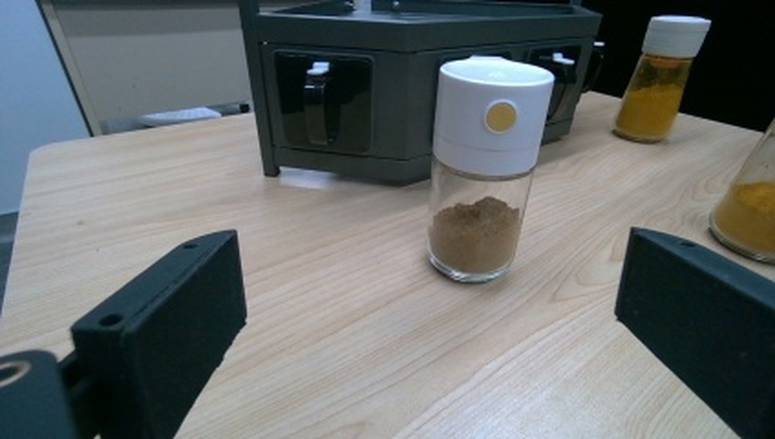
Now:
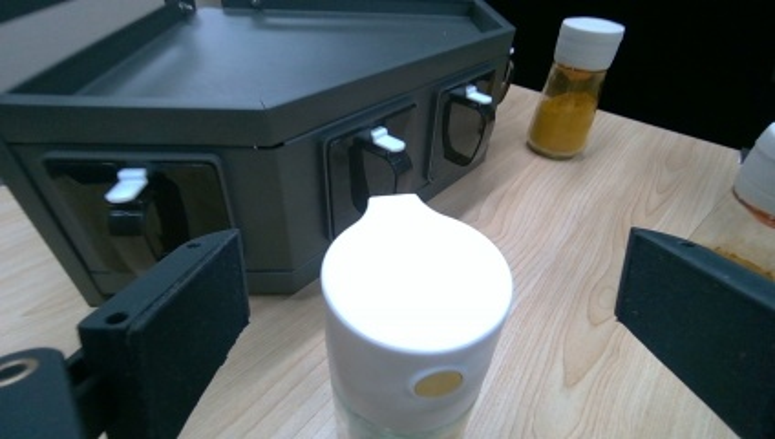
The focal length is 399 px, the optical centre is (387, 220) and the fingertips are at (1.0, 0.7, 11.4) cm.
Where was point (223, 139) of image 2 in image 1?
[377, 45]
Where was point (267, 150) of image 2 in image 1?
[403, 55]
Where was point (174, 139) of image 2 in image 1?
[348, 43]
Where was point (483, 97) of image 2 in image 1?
[567, 60]
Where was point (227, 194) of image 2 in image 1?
[373, 87]
